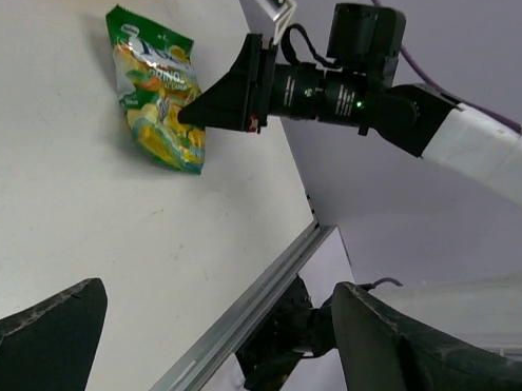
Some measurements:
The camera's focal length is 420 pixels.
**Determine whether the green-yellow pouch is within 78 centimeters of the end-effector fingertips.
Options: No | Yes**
Yes

